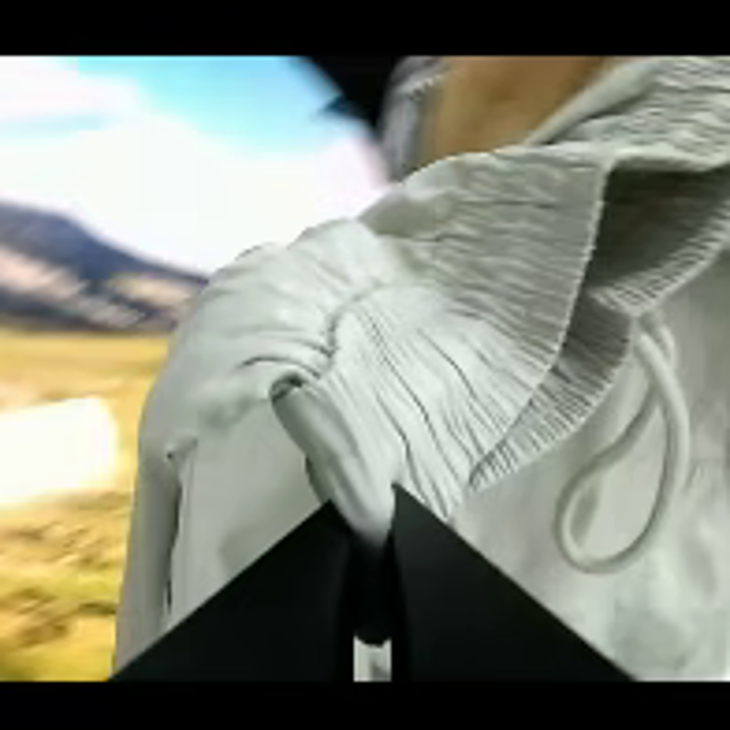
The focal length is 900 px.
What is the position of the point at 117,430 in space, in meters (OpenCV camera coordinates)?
(-0.172, 0.045, 0.618)

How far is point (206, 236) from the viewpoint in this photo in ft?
2.513

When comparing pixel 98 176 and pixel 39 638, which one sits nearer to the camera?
pixel 39 638

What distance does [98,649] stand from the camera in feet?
1.742

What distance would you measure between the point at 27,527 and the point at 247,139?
0.458 meters

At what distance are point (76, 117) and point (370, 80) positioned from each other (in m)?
0.405

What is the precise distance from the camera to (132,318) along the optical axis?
67.6 cm

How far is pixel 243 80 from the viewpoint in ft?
2.977

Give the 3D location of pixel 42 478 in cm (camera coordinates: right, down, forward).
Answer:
(-20.6, 7.3, 56.8)

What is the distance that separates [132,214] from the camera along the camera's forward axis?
73.1cm

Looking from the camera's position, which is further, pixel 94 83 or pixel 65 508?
pixel 94 83

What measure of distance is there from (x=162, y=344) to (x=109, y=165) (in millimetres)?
174

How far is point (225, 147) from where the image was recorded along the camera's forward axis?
33.06 inches

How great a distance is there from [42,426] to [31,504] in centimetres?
5.7

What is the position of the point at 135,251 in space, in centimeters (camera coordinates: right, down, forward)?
(-18.3, -9.1, 71.3)

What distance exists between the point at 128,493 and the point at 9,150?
294mm

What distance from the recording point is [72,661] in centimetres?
51.9

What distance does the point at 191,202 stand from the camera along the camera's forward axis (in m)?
0.776

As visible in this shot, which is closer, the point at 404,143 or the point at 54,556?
the point at 54,556

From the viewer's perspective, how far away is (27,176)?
690mm

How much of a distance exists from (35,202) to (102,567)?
0.962 ft
